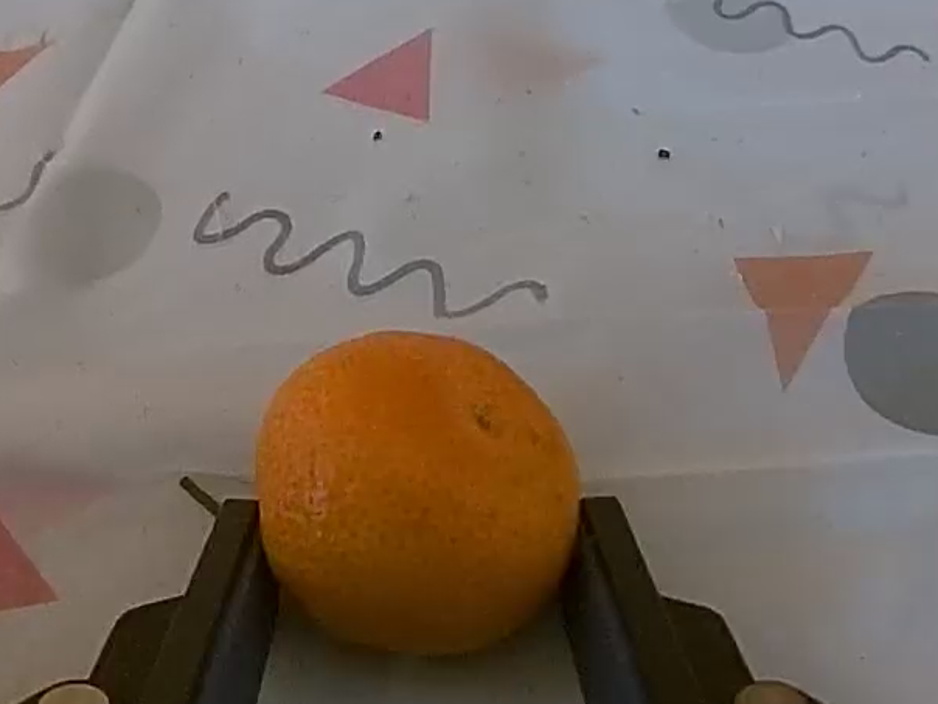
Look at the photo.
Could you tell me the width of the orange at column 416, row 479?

Approximately 3.8 centimeters

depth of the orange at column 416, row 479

Approximately 10.3 centimeters

